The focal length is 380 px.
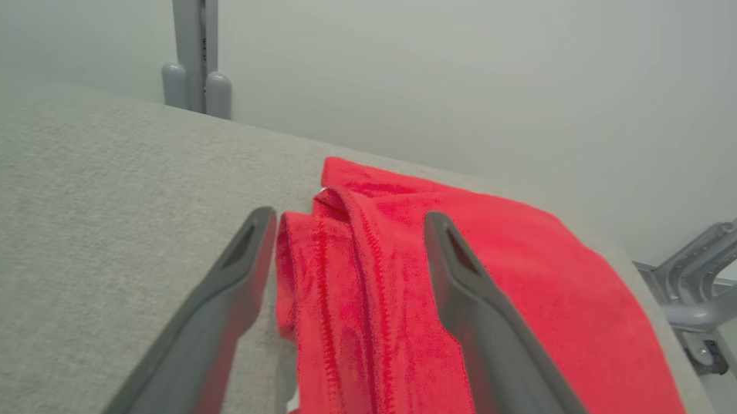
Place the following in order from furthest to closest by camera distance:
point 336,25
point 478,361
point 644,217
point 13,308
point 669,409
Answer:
1. point 644,217
2. point 336,25
3. point 669,409
4. point 13,308
5. point 478,361

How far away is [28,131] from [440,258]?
314 millimetres

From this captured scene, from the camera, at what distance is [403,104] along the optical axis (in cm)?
63.8

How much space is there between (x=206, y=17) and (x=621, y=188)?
79.6 centimetres

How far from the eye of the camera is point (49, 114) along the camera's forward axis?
10.81 inches

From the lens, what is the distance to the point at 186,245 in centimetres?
22.6

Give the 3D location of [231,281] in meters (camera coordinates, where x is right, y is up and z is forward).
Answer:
(-0.029, -0.016, 0.080)

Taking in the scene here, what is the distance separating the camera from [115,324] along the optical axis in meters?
0.184

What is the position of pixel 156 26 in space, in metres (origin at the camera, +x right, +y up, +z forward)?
(-0.321, 0.274, 0.550)

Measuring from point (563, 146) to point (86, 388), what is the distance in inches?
28.65

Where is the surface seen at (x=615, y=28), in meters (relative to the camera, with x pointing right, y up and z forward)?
(0.353, 0.255, 0.539)

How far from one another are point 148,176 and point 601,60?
0.628m

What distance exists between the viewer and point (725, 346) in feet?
1.938

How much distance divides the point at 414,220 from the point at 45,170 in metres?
0.242

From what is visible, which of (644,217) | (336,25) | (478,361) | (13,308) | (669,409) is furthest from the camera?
(644,217)

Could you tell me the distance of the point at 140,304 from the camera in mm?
194

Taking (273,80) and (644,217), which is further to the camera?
(644,217)

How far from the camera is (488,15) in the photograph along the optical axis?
534 millimetres

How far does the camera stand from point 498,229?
0.821 feet

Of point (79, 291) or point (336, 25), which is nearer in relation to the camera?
point (79, 291)

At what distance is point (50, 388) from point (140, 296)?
5.4 cm

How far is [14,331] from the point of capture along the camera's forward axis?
0.167 m

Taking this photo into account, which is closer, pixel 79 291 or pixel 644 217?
pixel 79 291
